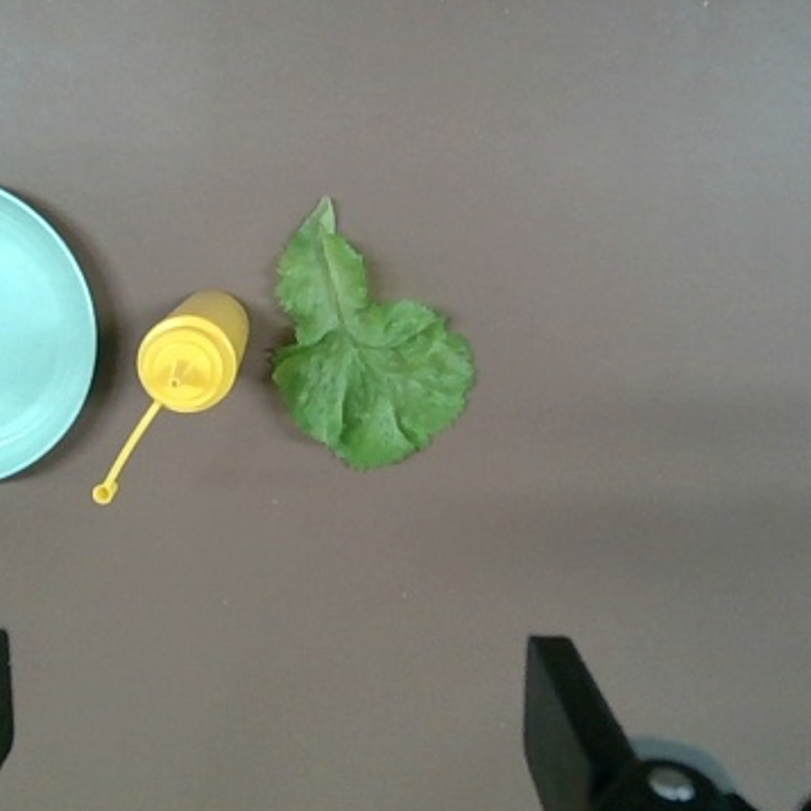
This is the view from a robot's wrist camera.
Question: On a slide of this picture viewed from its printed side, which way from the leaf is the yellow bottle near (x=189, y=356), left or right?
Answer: left

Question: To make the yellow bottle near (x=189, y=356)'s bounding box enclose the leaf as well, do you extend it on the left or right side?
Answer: right

